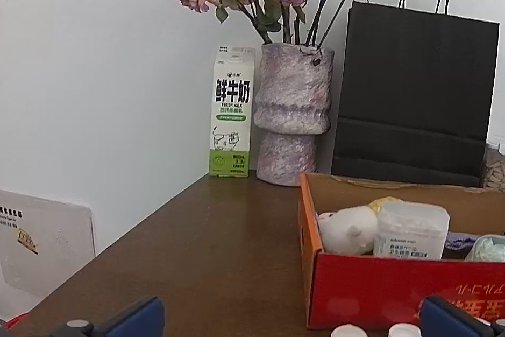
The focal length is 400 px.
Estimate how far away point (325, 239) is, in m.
0.427
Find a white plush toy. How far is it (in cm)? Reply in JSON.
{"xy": [348, 231], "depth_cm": 41.7}
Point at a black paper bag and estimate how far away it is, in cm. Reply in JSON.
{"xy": [417, 86], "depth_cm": 61.7}
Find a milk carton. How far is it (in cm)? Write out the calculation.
Position in the image: (234, 62)
Edge pixels: (212, 110), (251, 112)
Span in pixels = √((251 - 212)² + (112 - 110)²) = 39 px
Real span ≈ 7.0 cm
Distance = focal length · real span / span in pixels = 400 · 7.0 / 39 = 71.8 cm
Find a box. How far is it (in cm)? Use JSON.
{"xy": [371, 292], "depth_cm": 30.1}
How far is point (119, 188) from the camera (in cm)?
88.7
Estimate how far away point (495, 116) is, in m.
0.708
